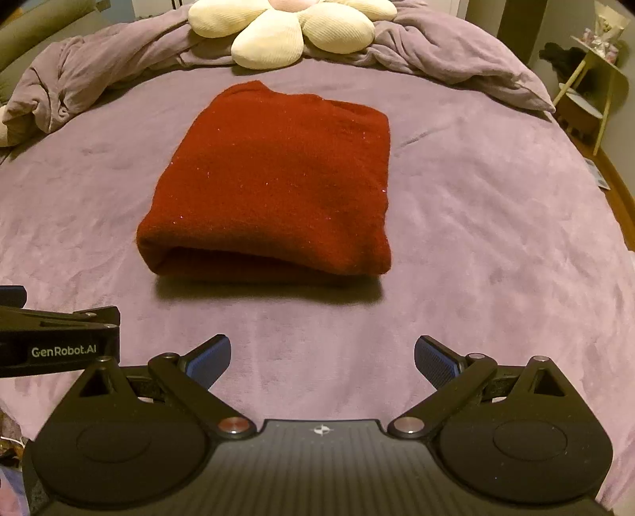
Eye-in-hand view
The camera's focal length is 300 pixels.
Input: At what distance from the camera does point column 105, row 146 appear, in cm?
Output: 42.5 cm
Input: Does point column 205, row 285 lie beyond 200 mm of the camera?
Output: yes
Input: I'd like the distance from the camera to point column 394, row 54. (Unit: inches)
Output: 19.9 in
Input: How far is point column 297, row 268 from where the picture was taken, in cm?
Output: 25.4 cm
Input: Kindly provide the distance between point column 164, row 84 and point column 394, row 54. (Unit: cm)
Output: 55.0 cm
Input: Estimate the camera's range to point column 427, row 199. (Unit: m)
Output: 0.330 m
